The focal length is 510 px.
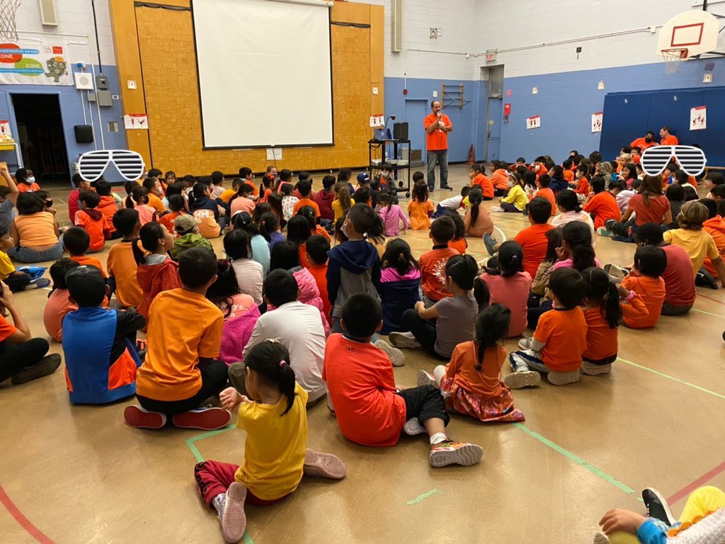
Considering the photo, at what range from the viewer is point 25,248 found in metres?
5.71

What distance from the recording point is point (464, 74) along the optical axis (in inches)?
630

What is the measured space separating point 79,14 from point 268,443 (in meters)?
11.9

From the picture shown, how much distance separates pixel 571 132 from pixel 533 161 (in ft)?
5.05

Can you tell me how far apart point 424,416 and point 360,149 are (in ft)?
41.6

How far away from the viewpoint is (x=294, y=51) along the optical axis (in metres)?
13.1

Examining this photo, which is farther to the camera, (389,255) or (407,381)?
(389,255)

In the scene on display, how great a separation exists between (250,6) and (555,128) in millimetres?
8466

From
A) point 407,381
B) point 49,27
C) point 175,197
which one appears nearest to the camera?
point 407,381

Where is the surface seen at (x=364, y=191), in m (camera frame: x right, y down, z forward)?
(0.03, -1.00, 6.31)

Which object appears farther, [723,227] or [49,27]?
[49,27]

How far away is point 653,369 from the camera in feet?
10.8

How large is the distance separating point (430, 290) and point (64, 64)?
10.5 meters

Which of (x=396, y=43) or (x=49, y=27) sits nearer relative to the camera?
(x=49, y=27)

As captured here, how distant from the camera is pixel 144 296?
3.73 metres

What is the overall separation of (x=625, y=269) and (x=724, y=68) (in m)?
7.81

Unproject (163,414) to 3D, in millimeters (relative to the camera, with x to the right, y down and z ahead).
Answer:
(-1014, 725, 2602)

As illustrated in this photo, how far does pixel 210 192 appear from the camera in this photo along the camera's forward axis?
7.66m

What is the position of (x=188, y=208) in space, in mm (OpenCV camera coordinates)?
(-2416, -881, 7086)

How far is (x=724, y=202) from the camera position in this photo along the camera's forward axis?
5641 millimetres

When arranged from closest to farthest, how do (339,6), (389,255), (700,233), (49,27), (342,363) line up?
(342,363), (389,255), (700,233), (49,27), (339,6)

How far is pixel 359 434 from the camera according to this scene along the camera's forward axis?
8.02 ft

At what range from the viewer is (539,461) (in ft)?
7.86
